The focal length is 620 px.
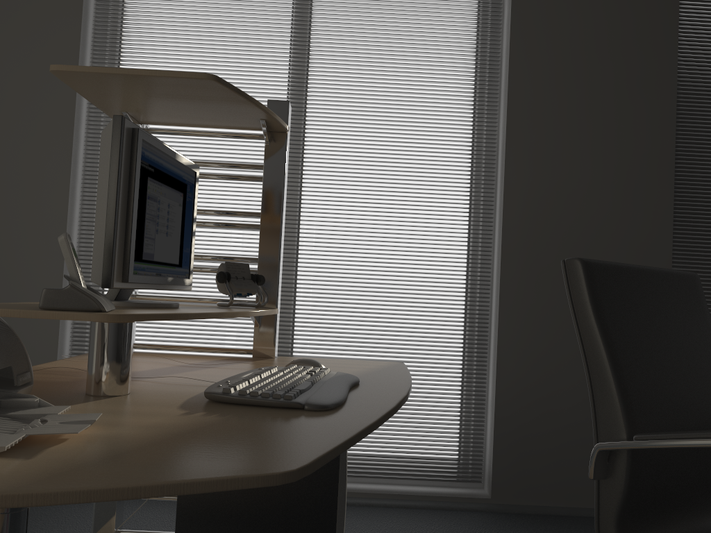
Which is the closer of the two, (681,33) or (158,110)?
(158,110)

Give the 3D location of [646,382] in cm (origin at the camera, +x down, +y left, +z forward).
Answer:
(23, -58, 122)

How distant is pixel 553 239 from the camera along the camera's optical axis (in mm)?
2859

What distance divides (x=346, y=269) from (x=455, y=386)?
2.59 ft

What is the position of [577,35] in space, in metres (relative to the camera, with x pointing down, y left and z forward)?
(-1.09, -1.05, 2.90)

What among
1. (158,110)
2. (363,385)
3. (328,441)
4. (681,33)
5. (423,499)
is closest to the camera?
(328,441)

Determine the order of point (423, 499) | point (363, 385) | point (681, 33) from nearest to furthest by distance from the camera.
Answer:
point (363, 385), point (423, 499), point (681, 33)

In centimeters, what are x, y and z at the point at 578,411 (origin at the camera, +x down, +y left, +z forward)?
(66, -102, 283)

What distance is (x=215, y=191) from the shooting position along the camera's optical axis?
3.03 m

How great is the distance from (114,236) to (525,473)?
2215 millimetres

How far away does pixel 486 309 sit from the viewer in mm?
2907

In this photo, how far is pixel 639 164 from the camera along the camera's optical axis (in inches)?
113

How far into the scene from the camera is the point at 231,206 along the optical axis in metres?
3.03

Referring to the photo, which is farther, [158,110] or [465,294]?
[465,294]

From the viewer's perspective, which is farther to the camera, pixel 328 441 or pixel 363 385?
pixel 363 385

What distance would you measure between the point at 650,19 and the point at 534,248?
4.04 feet

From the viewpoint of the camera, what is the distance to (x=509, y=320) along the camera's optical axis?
2840mm

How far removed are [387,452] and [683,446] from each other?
1.98 metres

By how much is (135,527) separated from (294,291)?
46.2 inches

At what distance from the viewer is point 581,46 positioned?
2.90 meters

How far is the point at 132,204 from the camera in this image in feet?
4.48

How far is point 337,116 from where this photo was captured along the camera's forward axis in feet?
10.0

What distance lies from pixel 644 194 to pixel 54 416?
2.73 meters
